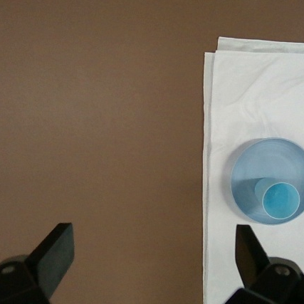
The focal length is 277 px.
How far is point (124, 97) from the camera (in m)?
0.622
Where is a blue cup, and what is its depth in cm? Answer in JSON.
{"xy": [280, 198], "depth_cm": 59.3}
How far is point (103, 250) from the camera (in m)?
0.634
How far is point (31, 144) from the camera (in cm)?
61.8
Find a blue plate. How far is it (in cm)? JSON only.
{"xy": [274, 165], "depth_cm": 63.3}
